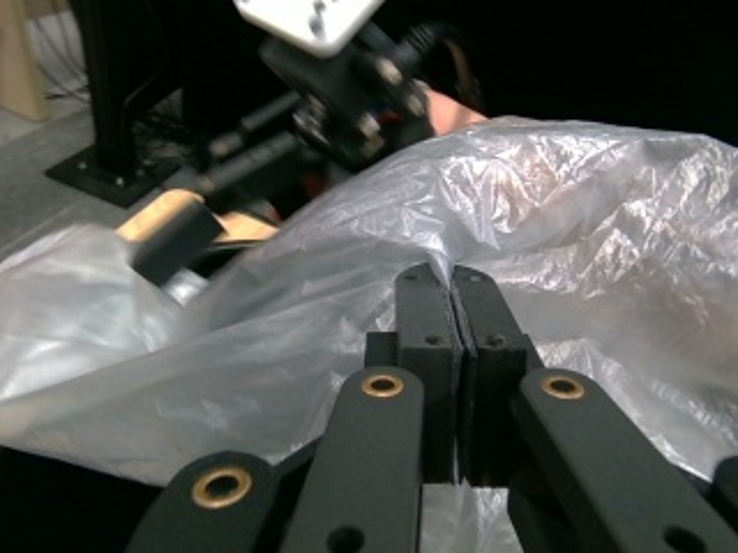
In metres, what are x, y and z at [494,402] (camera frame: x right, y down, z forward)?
(0.020, 0.020, 0.080)

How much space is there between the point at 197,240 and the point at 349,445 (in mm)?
187

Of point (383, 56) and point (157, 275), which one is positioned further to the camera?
point (157, 275)

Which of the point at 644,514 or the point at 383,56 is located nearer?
the point at 644,514

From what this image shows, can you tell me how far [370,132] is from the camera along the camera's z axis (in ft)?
0.674

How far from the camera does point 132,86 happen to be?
1549 millimetres

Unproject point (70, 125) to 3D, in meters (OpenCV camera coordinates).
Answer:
(-1.077, -0.547, 1.861)

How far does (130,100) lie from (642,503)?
179.0 centimetres

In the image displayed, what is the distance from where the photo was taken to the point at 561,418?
0.064m

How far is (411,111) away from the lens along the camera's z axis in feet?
0.678

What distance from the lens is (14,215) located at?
59.39 inches

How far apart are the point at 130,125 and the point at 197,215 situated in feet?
5.347

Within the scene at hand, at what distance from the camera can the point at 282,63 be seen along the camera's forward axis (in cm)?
19.5

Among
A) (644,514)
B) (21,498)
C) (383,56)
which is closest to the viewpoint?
(644,514)

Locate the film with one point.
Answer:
[621, 252]

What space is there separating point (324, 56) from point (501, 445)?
0.153 meters

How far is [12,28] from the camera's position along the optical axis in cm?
164.7

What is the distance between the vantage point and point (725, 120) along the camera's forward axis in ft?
3.165
